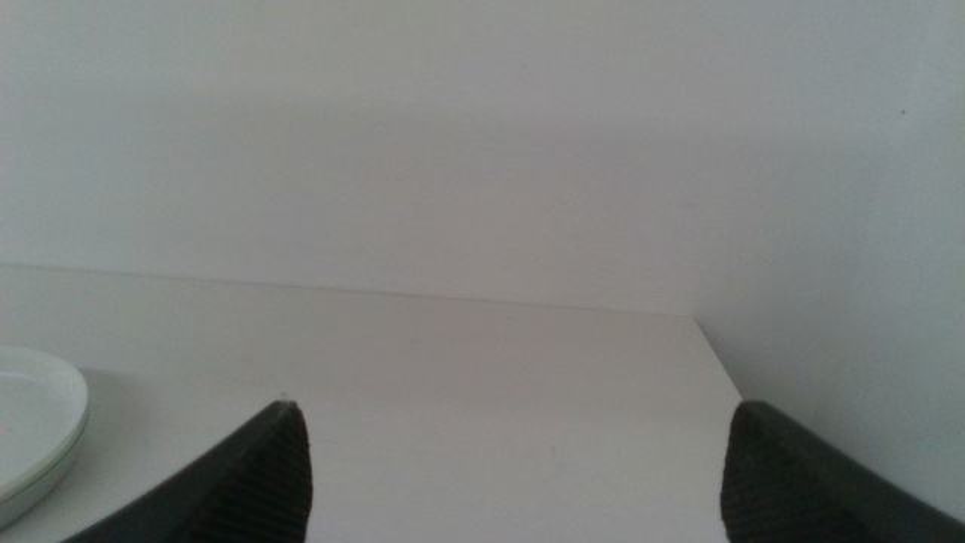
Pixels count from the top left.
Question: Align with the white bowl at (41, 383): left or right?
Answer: left

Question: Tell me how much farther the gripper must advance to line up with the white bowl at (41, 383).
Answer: 27.7 cm

